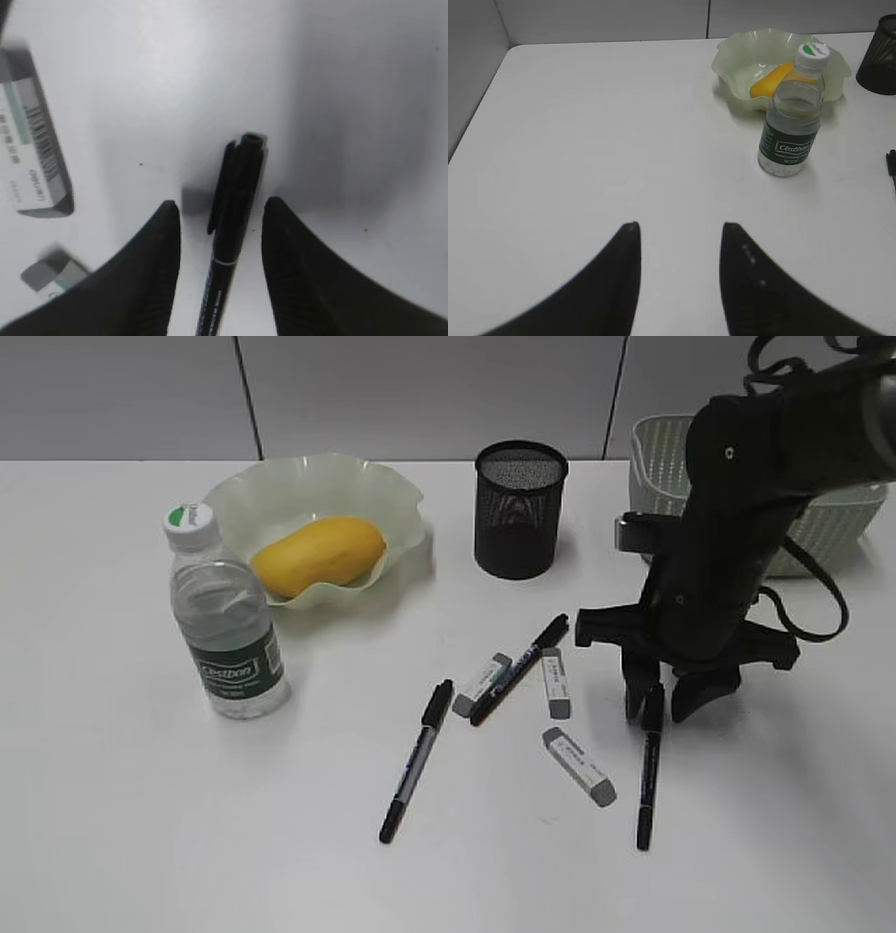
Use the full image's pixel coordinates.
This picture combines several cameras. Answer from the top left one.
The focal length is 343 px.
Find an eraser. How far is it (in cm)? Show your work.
Position in the image: (32, 133)
Endpoints: (2, 46), (48, 217)
Apparent span = √((48 - 2)² + (217 - 46)²) = 177 px
True span ≈ 5.6 cm
Distance = focal length × true span / apparent span = 343 × 5.6 / 177 = 10.9 cm
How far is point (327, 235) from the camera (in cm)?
12.8
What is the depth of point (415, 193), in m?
0.12
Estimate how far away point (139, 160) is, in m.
0.12
